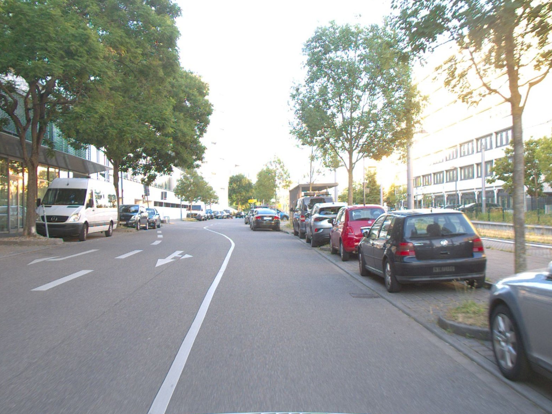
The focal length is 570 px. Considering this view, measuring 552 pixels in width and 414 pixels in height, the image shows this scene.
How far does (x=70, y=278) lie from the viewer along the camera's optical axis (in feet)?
37.0

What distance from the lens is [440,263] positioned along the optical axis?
963 centimetres

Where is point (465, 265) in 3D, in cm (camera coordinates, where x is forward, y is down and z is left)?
(957, 93, -316)

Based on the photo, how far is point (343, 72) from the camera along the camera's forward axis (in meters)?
18.1

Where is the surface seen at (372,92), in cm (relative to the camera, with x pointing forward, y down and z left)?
(1915, -369, -326)

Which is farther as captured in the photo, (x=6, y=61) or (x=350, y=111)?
(x=350, y=111)

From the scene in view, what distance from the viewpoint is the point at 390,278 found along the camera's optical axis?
34.0ft

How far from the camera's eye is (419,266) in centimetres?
963

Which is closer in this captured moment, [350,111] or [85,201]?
[350,111]

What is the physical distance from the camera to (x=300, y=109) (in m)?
19.9

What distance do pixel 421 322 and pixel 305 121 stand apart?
11.5m

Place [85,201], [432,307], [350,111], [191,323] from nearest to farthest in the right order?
[191,323], [432,307], [350,111], [85,201]

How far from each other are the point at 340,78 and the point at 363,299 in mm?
10024

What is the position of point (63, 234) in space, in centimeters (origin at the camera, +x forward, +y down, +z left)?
(2237, 104, 846)

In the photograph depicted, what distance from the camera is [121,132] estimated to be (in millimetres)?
19327

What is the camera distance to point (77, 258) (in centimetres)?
1564

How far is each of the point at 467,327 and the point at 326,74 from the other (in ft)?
46.1

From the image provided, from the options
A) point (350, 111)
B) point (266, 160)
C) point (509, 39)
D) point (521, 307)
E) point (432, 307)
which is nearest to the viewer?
point (521, 307)

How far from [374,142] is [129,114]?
8.50 metres

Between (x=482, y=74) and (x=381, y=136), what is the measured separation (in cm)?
954

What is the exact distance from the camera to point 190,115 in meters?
33.3

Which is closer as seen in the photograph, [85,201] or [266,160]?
[85,201]

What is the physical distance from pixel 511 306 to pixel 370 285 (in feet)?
20.1
